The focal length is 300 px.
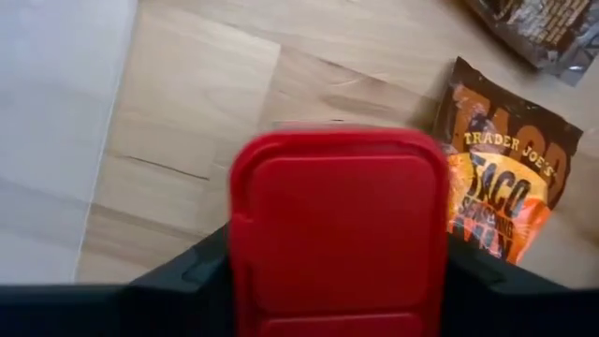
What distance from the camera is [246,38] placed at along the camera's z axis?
137mm

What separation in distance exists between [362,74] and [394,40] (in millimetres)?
21

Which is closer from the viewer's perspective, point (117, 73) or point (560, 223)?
point (117, 73)

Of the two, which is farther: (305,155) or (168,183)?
(168,183)

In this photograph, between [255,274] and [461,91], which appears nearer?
[255,274]

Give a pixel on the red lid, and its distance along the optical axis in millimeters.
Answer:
[337,188], 65 millimeters

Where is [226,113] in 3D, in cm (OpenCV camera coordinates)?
(-3.4, -2.5, 14.1)

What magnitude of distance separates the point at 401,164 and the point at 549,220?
0.15 m

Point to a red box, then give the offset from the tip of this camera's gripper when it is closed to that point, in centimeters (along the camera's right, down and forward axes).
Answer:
(337, 225), offset (-0.2, -0.6, -4.3)

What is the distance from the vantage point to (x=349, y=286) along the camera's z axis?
6.9cm

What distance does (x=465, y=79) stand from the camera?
141mm

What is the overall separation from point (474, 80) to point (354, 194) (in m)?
0.11

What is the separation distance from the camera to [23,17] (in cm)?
13.2

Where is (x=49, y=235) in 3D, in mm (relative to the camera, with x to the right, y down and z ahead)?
(-123, 34, 148)

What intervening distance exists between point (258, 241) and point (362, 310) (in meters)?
0.03

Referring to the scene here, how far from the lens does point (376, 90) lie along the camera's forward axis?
14.5cm

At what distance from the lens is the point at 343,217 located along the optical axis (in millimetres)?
66

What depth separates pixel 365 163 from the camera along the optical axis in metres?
0.06

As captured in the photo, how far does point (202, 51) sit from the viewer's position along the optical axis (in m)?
0.14

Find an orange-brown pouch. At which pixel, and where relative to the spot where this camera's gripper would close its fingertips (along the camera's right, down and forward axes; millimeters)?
(505, 188), offset (85, -8, 30)

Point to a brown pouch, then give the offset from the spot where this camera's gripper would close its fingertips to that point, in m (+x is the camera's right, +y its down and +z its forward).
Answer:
(543, 29), offset (0.101, -0.081, 0.028)
